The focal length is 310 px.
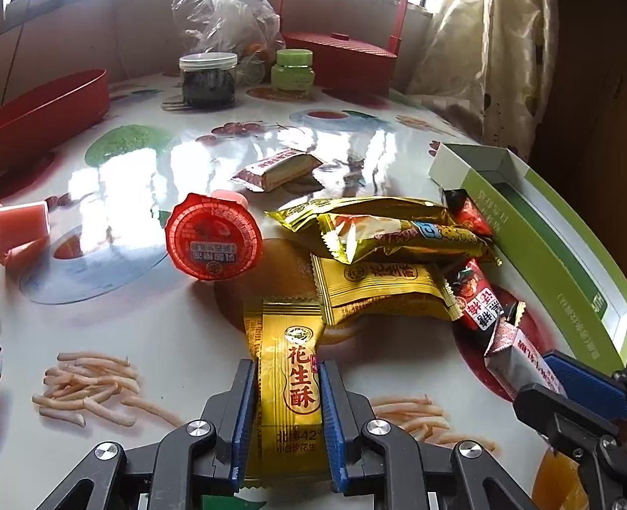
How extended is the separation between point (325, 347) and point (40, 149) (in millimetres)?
354

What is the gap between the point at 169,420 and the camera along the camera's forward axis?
10.1cm

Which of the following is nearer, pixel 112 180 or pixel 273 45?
pixel 112 180

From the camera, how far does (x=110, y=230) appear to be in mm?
165

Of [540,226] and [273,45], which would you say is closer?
[540,226]

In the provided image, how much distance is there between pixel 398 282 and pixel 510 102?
2.454 feet

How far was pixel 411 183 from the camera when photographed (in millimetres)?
257

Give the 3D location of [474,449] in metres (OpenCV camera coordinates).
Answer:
(0.046, 0.050, 0.062)

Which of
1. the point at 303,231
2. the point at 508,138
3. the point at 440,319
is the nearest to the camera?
the point at 440,319

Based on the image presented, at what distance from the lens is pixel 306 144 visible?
0.889 feet

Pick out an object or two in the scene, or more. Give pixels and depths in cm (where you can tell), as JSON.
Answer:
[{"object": "red oval bowl", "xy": [39, 118]}, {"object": "green jar", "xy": [293, 70], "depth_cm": 35.6}, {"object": "dark jar", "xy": [208, 80], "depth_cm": 30.4}, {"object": "golden-yellow peanut-crisp packet", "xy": [290, 337], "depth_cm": 11.9}, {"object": "red basket", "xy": [342, 58], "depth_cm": 40.4}, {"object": "biscuit packet", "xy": [277, 170], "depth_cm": 20.4}]

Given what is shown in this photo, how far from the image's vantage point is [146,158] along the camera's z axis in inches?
8.85

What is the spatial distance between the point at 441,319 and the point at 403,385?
49 millimetres

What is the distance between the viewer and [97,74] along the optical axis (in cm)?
30.2

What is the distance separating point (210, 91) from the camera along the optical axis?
12.33 inches

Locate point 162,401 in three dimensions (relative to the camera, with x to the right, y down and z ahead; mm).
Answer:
(-63, 60, 106)

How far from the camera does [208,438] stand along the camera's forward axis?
6.7 centimetres

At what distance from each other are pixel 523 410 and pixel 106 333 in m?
0.193
